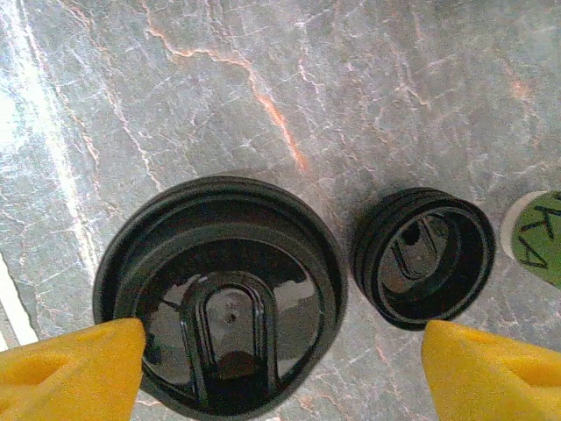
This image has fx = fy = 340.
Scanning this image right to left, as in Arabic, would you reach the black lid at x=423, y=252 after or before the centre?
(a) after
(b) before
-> (b)
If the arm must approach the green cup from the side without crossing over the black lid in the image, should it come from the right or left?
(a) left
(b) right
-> (b)
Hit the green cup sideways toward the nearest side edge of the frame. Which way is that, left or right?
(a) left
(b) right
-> (b)
